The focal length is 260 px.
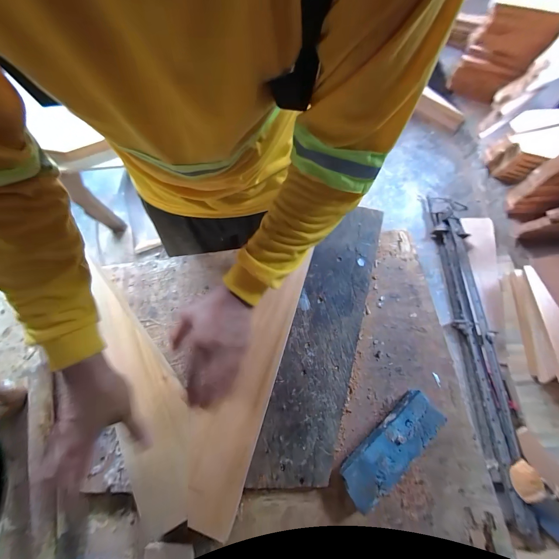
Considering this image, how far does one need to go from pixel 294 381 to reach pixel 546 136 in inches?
55.34

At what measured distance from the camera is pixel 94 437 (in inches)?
11.85

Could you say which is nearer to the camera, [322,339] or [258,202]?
[322,339]

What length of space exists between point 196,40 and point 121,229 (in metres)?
1.459

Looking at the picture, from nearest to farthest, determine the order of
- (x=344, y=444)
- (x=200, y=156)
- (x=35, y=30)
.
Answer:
(x=35, y=30) → (x=200, y=156) → (x=344, y=444)

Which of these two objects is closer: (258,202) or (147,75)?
(147,75)

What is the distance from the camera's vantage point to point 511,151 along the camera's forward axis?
115.8cm

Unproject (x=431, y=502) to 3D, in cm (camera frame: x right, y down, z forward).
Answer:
(20.9, 30.6, 35.5)

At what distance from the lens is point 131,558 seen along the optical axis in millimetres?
352

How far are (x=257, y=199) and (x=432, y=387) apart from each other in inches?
17.61

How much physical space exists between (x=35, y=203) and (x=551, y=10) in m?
1.868

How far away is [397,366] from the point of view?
0.418 meters

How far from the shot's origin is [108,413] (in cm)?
31.5

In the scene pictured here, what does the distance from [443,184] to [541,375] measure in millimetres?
992

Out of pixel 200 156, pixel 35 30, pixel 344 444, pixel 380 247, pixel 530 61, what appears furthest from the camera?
pixel 530 61

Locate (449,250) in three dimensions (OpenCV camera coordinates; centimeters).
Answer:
(82.3, -13.9, 125.7)

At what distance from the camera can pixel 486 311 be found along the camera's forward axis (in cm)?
117.1

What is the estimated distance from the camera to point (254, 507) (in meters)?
0.363

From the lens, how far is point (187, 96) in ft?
0.696

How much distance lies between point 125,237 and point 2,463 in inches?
46.83

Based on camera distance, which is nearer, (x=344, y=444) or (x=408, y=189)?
(x=344, y=444)

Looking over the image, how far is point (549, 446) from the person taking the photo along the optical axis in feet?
3.507

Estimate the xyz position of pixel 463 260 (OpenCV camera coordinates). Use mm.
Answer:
(879, -93, 1237)
